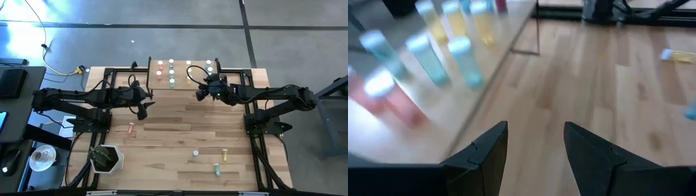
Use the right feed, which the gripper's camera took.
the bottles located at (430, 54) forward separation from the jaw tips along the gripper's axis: 5.0 in
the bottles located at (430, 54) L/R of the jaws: left
